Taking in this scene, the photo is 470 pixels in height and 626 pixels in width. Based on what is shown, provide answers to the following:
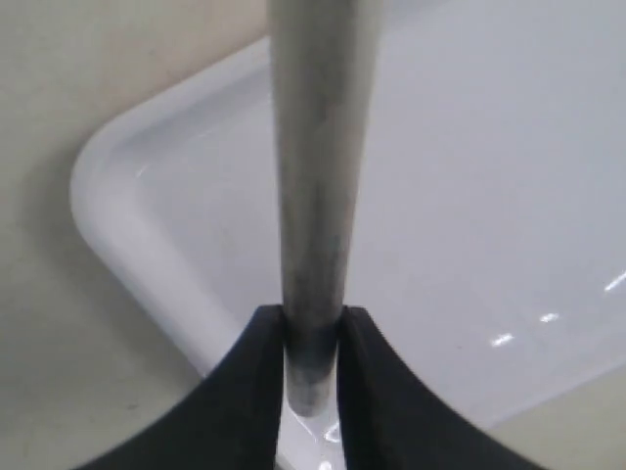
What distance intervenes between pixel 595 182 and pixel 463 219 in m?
0.05

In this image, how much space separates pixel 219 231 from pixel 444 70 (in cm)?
9.2

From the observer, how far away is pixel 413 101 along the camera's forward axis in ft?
0.52

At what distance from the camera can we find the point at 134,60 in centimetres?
14.0

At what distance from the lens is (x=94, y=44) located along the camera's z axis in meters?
0.14

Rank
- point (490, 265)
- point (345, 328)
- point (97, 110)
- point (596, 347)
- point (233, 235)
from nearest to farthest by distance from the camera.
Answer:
point (345, 328) < point (97, 110) < point (233, 235) < point (490, 265) < point (596, 347)

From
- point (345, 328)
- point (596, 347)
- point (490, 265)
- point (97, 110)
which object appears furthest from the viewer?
point (596, 347)

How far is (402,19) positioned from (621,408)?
23.1 cm

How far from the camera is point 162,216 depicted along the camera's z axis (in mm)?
162

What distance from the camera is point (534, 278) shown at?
20.1 cm

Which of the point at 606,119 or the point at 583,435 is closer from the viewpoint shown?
the point at 606,119

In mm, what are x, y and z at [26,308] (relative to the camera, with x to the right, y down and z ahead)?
(-100, 34, 171)

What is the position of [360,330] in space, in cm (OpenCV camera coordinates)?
(1.0, 2.5, 10.1)

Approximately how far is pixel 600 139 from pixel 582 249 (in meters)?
0.05

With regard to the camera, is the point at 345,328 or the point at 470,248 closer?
the point at 345,328

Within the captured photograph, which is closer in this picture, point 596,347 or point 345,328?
point 345,328

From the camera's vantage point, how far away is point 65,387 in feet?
0.62

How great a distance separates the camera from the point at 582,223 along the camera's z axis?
19.2 cm

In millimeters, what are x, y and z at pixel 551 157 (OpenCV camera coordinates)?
(87, -20, 177)

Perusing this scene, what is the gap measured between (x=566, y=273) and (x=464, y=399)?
75 mm

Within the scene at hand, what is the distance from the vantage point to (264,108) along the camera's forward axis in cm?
15.2

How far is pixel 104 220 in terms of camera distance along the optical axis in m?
0.15

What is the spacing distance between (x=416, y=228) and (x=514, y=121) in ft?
0.17
